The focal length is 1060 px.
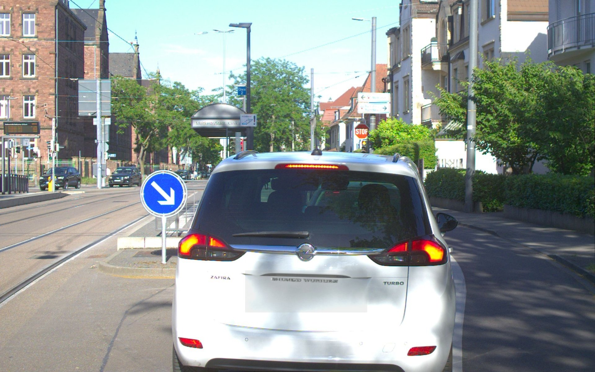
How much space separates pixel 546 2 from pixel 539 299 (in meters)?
38.8

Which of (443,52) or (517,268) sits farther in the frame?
(443,52)

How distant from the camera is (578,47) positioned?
38.5 metres

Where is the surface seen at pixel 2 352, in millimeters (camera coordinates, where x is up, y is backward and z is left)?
(-1393, -8756, 2417)

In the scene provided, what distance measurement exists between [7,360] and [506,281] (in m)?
8.31

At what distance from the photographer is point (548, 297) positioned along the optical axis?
13.2 m

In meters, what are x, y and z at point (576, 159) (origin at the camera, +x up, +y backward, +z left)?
(0.61, -28.96, -7.66)

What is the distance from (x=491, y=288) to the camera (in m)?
14.0

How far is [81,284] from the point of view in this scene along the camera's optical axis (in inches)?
556

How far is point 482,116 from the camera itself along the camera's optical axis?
34.5 m

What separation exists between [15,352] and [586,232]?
1792cm

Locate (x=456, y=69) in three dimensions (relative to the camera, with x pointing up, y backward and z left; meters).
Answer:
(6.70, -63.65, -9.63)

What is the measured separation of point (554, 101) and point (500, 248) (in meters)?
10.3

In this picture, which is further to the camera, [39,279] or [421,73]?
[421,73]

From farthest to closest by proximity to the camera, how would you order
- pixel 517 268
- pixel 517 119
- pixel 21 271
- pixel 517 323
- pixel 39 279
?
pixel 517 119 > pixel 517 268 > pixel 21 271 > pixel 39 279 > pixel 517 323

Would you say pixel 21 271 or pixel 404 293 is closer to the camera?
pixel 404 293

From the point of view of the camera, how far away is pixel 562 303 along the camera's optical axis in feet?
41.4

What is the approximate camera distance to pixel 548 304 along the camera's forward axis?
1253 cm

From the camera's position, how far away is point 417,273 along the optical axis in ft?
20.5

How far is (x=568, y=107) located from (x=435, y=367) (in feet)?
78.7

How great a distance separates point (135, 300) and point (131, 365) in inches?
156

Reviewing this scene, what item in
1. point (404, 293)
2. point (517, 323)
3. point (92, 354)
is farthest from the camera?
point (517, 323)

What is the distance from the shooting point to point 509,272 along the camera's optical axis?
638 inches
